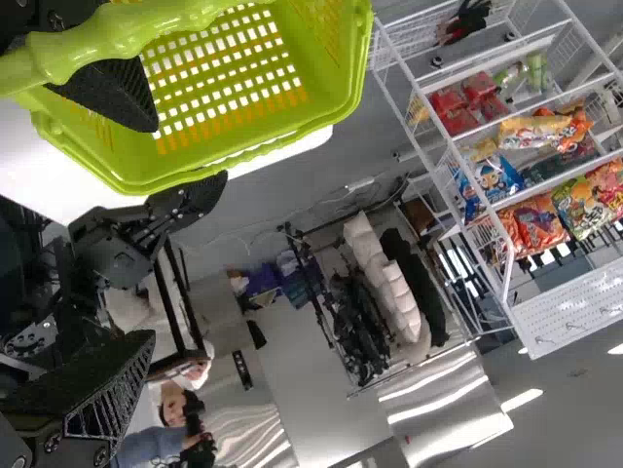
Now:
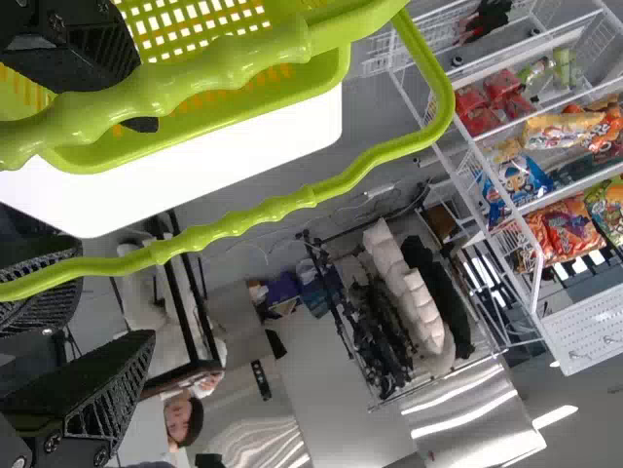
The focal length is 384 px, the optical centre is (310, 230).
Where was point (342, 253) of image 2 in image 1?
[323, 244]
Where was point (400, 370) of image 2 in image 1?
[378, 359]
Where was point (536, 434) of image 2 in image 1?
[504, 416]
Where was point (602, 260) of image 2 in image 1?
[567, 252]
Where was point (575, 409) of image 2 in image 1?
[541, 392]
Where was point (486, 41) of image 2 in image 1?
[464, 44]
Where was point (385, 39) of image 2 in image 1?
[370, 38]
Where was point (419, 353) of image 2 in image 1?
[396, 341]
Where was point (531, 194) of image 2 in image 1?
[503, 191]
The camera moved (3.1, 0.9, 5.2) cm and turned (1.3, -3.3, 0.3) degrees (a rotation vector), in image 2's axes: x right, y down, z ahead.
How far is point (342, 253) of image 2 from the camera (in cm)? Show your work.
In image 1: (323, 244)
Lens distortion: small
Corrected for the turn = (323, 244) rotated by (-1.3, 3.3, -0.3) degrees = (345, 253)
Disparity in x = 345 − 342 = 3 px, too small to triangulate
Depth by eye ≈ 367.9 cm
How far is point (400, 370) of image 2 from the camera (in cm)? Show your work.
In image 1: (378, 359)
Lens distortion: small
Corrected for the turn = (378, 359) rotated by (-1.3, 3.3, -0.3) degrees = (402, 370)
Disparity in x = 402 − 400 = 2 px, too small to triangulate
Depth by eye ≈ 289.4 cm
